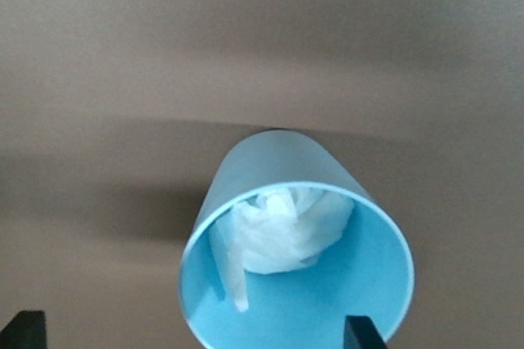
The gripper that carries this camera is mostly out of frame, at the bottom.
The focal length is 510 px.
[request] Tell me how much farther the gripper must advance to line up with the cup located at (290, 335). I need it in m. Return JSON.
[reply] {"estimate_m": 0.027}
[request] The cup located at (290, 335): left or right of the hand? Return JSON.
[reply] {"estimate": "right"}
